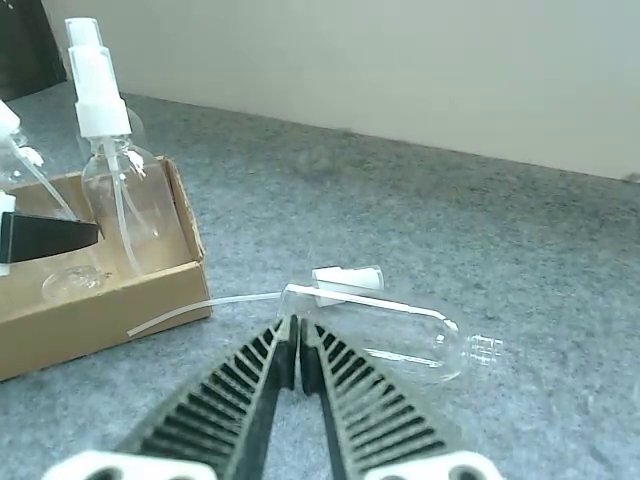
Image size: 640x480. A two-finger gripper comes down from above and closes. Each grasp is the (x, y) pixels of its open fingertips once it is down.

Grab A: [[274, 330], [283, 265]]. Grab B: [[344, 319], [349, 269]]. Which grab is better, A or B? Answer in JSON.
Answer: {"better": "B", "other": "misses"}

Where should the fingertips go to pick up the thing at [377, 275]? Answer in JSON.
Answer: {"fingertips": [[331, 338], [359, 254]]}

